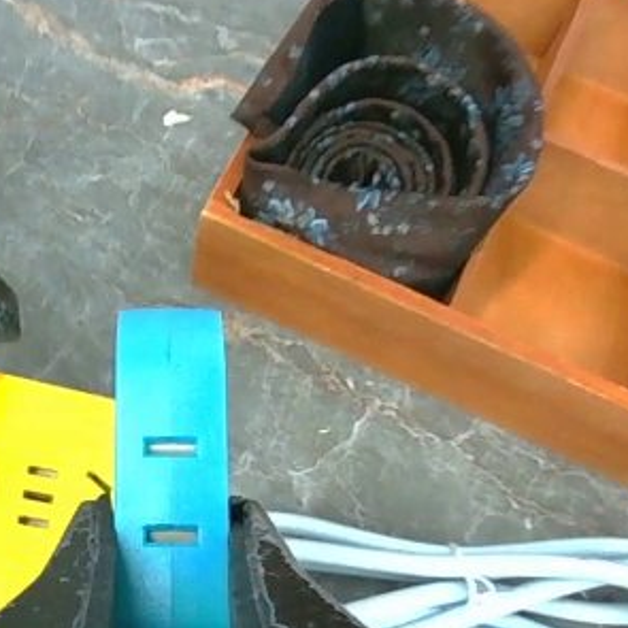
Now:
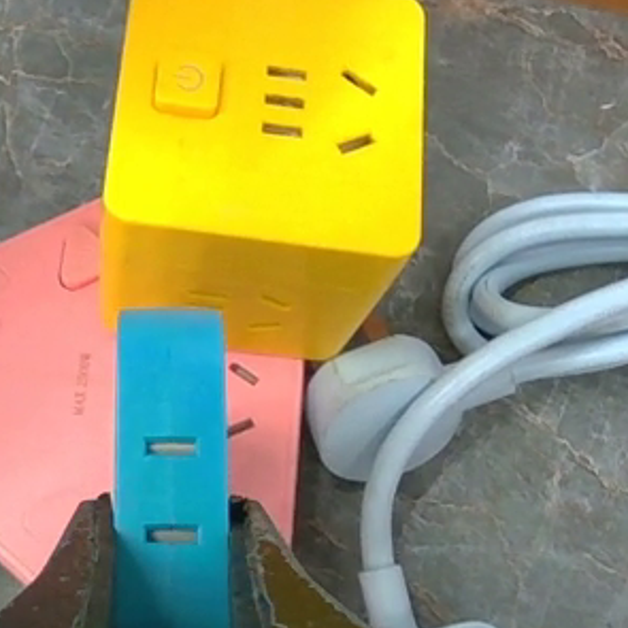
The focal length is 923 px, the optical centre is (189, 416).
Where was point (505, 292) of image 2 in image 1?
hidden
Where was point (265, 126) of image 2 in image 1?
[20, 518]
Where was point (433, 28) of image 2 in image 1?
hidden
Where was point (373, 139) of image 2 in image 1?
hidden
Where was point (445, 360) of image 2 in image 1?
out of view
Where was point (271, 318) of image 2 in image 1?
out of view
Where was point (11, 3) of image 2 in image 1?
out of view
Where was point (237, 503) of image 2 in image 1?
on the gripper
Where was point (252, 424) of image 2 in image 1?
out of view
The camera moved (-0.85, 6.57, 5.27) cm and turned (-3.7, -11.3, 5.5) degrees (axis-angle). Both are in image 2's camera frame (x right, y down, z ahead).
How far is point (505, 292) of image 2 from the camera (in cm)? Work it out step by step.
Match in image 1: hidden, so can't triangulate
Depth ≈ 24.8 cm
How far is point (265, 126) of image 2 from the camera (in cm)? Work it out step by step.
Match in image 1: (20, 518)
Lens distortion: small
With the camera's turn undone = (20, 518) rotated by (3.7, 11.3, -5.5) degrees = (212, 464)
Disparity in y = 464 - 126 = 338 px
Pixels from centre = 464 - 416 = 48 px
Depth = (focal length × move down - pixels from centre × move ahead) / disparity = (923 × 6.57 - 48 × 5.27) / 338 = (6064.11 - 252.96) / 338 = 5811.15 / 338 = 17.2 cm
